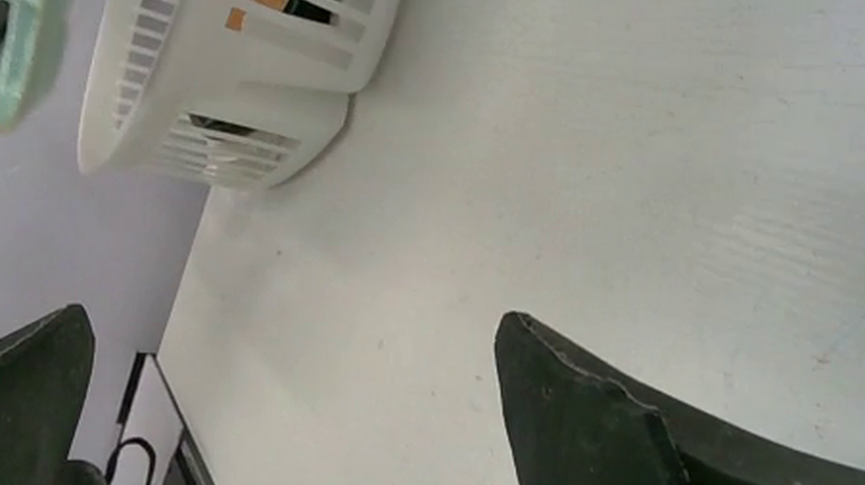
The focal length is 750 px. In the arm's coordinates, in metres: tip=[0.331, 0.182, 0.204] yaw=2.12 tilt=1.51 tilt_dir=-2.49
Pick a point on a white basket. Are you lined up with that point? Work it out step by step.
White basket: pixel (219, 87)
Where the gripper would land if lowered vertically: (829, 463)
Error right in the image ~ -0.245 m
Error up in the image ~ 0.300 m
Image right, in the arm's axes = (cos(yaw), sin(yaw)) = (cos(2.12), sin(2.12)) = (-0.522, 0.853)
Image up, in the arm's axes = (-sin(yaw), cos(yaw)) = (-0.853, -0.522)
Move = error right * image right + error up * image up = -0.245 * (-0.522, 0.853) + 0.300 * (-0.853, -0.522) = (-0.128, -0.366) m
Target = tip + move = (0.331, 0.182) + (-0.128, -0.366) = (0.203, -0.184) m
Distance to move = sqrt((-0.128)**2 + (-0.366)**2) = 0.388 m
Lined up (within 0.02 m)? 0.388 >= 0.02, so no
